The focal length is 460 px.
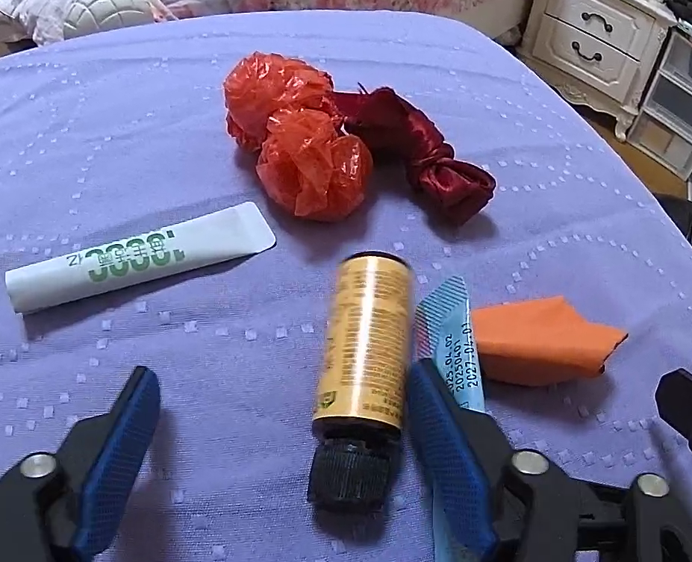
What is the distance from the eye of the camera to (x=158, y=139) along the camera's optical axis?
19.1 cm

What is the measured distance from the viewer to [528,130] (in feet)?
0.751

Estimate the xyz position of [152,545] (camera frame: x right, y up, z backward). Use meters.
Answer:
(-0.046, -0.068, -0.095)

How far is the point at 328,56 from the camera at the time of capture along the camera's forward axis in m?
0.256

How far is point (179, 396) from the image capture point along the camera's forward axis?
0.398 ft

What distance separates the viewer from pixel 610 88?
1394 mm

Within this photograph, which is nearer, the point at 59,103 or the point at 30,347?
the point at 30,347

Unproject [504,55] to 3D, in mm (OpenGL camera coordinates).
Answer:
(123, 163, -297)

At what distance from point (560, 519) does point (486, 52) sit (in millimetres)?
314

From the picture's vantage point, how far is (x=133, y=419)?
0.092m

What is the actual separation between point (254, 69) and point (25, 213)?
4.39 inches

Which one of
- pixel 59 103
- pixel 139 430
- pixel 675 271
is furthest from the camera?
pixel 59 103

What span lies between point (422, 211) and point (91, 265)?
12.4cm

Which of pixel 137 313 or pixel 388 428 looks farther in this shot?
pixel 137 313

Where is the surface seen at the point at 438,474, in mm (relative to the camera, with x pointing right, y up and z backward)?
(22, -43, -96)

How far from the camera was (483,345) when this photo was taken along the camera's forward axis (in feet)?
0.410

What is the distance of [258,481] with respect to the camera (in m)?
0.111

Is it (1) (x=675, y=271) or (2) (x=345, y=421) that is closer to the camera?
(2) (x=345, y=421)

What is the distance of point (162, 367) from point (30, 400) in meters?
0.044

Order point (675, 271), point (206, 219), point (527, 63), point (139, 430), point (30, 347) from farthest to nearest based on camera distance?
point (527, 63) > point (675, 271) > point (206, 219) > point (30, 347) > point (139, 430)

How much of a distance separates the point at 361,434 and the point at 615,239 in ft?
0.506

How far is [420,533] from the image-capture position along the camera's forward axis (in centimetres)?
10.7

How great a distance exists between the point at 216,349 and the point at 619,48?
1762mm
